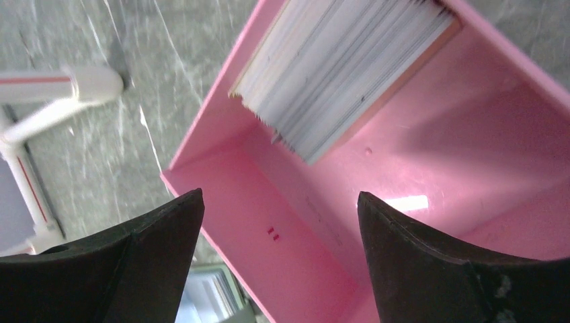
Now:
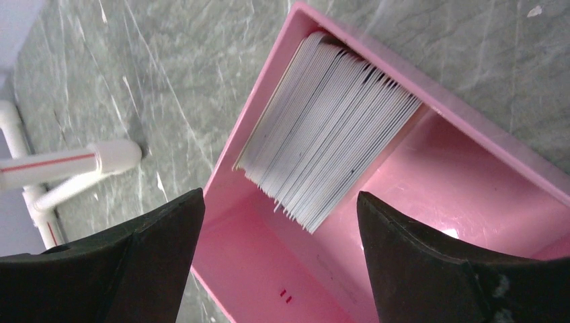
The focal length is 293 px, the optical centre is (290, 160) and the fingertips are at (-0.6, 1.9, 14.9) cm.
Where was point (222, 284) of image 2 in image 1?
[211, 217]
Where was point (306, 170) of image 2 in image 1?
[312, 95]
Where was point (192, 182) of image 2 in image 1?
[179, 118]
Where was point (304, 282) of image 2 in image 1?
[292, 223]
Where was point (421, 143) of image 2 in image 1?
[443, 74]
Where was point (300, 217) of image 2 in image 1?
[300, 147]
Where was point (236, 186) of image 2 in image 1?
[229, 117]
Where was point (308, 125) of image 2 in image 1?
[319, 46]
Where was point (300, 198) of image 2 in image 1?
[302, 126]
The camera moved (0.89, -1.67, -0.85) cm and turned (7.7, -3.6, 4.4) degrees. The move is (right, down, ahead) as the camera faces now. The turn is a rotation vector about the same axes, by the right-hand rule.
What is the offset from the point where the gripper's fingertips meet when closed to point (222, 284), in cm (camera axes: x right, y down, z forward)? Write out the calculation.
In image 1: (211, 217)
Lens distortion: small
Corrected for the turn = (211, 217) rotated by (-7.7, 3.6, -4.4) degrees = (234, 263)
Disparity in y = 263 - 284 = -21 px
Pixels from centre = 263 - 160 = 103 px
Depth = (focal length * move down - pixels from centre * move ahead) / disparity = (293 * (-1.67) - 103 * (-0.85)) / (-21) = (-489.31 - (-87.55)) / (-21) = -401.76 / (-21) = 19.1 cm
Right of the camera = (x - centre x) * depth / focal length = (222 - 290) * 19.1 / 293 = -4.4 cm
Down from the camera = (y - centre y) * depth / focal length = (284 - 160) * 19.1 / 293 = 8.1 cm
From the fingertips = (right, down, depth) - fingertips = (-4.4, 8.1, 19.1) - (-0.6, 1.9, 14.9) = (-3.8, 6.2, 4.2) cm
Would the fingertips close on that exact spot? no
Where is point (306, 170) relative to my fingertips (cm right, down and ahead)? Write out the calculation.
In image 1: (312, 95)
Lens distortion: small
Corrected for the turn = (312, 95) rotated by (-7.7, 3.6, -4.4) degrees = (326, 133)
Disparity in y = 133 - 170 = -37 px
Pixels from centre = 133 - 160 = -27 px
Depth = (focal length * move down - pixels from centre * move ahead) / disparity = (293 * (-1.67) - (-27) * (-0.85)) / (-37) = (-489.31 - 22.95) / (-37) = -512.26 / (-37) = 13.8 cm
Right of the camera = (x - centre x) * depth / focal length = (306 - 290) * 13.8 / 293 = 0.8 cm
Down from the camera = (y - centre y) * depth / focal length = (170 - 160) * 13.8 / 293 = 0.5 cm
From the fingertips = (right, down, depth) - fingertips = (0.8, 0.5, 13.8) - (-0.6, 1.9, 14.9) = (1.4, -1.4, -1.1) cm
Would the fingertips close on that exact spot? maybe
